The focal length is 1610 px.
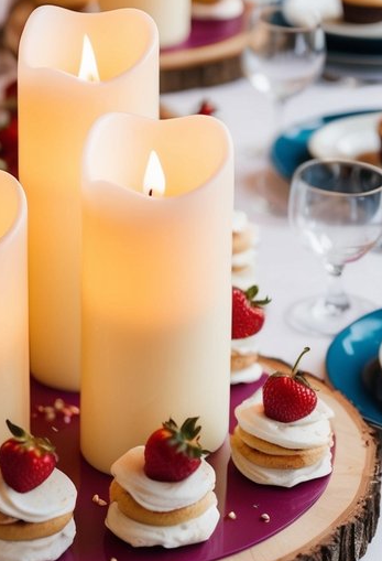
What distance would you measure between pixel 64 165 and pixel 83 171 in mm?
124

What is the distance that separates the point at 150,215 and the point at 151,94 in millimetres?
205

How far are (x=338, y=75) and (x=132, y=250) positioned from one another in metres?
1.07

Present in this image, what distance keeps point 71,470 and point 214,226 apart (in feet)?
0.79

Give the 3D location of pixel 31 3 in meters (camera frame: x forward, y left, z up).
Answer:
(2.21, 0.22, 0.38)

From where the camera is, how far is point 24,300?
1217mm

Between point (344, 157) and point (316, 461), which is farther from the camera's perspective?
point (344, 157)

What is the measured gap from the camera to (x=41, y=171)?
4.27 feet

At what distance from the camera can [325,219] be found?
4.99ft

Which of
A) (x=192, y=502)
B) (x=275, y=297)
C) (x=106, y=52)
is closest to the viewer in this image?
(x=192, y=502)

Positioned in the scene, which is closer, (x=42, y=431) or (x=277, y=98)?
(x=42, y=431)

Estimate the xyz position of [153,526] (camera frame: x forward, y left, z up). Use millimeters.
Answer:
(1188, 28, -178)

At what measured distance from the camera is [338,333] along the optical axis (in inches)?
61.3

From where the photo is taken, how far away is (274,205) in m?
1.84

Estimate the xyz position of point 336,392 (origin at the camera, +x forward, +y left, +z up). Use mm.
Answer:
(1417, -125, -97)

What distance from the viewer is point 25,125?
130cm

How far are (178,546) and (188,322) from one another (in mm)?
163

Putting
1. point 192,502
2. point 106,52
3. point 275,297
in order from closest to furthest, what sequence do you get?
point 192,502
point 106,52
point 275,297

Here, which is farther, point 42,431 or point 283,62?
point 283,62

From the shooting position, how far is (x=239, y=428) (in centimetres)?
129

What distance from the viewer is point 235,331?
1.39 m

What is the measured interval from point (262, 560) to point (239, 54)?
3.60 ft

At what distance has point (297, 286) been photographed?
1683 millimetres
